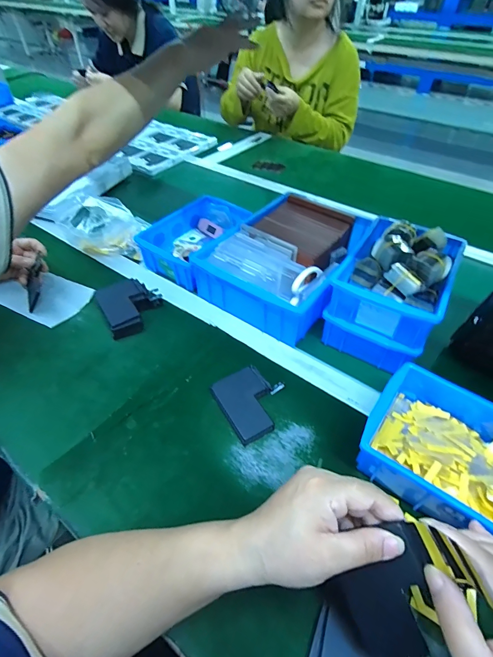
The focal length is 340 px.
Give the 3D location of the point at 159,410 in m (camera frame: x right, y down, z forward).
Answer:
(-0.110, 0.104, 0.433)

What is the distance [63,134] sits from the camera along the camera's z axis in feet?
1.40

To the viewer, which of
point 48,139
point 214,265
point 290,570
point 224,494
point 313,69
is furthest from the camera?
point 313,69

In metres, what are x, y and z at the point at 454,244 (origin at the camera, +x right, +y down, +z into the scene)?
(0.304, -0.123, 0.502)

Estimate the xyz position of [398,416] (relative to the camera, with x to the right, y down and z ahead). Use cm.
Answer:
(18.1, 10.5, 41.0)

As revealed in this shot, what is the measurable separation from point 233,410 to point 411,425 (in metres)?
0.21

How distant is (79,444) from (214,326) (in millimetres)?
243

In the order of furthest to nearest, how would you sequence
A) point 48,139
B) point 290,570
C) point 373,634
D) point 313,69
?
1. point 313,69
2. point 48,139
3. point 373,634
4. point 290,570

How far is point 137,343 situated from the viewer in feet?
1.69

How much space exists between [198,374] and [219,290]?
14.1cm

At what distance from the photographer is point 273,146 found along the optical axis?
1099 mm

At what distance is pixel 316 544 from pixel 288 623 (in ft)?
0.42

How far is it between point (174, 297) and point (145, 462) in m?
0.27

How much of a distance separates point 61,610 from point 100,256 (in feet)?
1.82

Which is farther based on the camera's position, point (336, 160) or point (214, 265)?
point (336, 160)

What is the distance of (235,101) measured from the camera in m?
1.19

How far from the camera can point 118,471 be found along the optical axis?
1.248 ft

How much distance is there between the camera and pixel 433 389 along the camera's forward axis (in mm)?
421

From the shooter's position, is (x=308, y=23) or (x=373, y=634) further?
(x=308, y=23)

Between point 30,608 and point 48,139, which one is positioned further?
point 48,139

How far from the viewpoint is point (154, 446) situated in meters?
0.40

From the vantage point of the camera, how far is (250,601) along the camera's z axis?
0.970 ft

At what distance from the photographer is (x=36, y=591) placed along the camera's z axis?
259 millimetres
